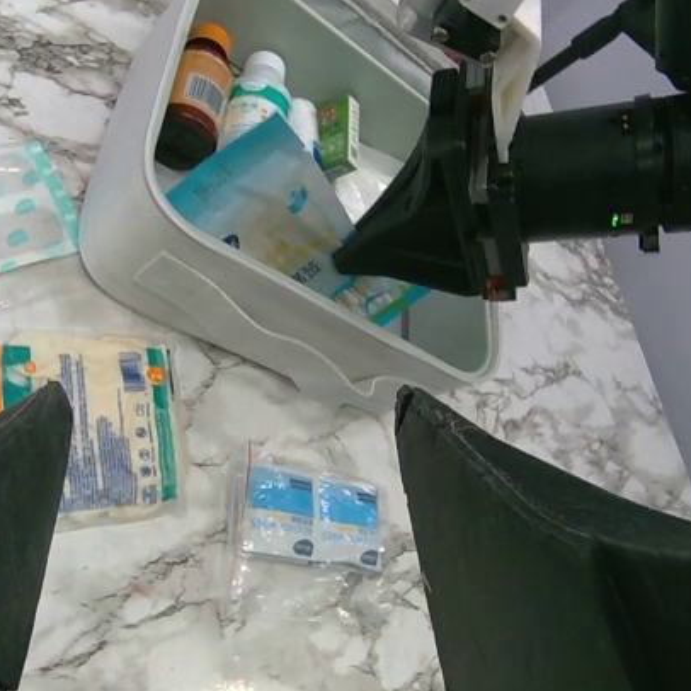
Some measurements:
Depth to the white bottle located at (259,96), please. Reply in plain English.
42.1 cm from the camera.
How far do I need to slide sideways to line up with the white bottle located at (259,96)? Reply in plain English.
0.8 cm right.
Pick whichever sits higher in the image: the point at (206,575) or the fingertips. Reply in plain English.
The fingertips are higher in the image.
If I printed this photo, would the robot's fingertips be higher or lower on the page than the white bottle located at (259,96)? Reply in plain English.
The robot's fingertips are lower in the photo.
